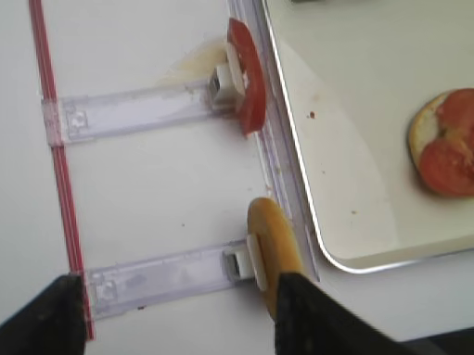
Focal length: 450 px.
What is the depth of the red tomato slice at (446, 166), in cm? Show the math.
Real size ≈ 4.4 cm
Endpoints: (446, 139), (446, 195)
Size in the image = 195 - 139 = 56 px
Distance from the camera = focal length × real size / size in the image = 450 × 4.4 / 56 = 35.4 cm
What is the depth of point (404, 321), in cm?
35.7
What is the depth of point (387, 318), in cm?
35.7
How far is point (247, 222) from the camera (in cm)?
33.8
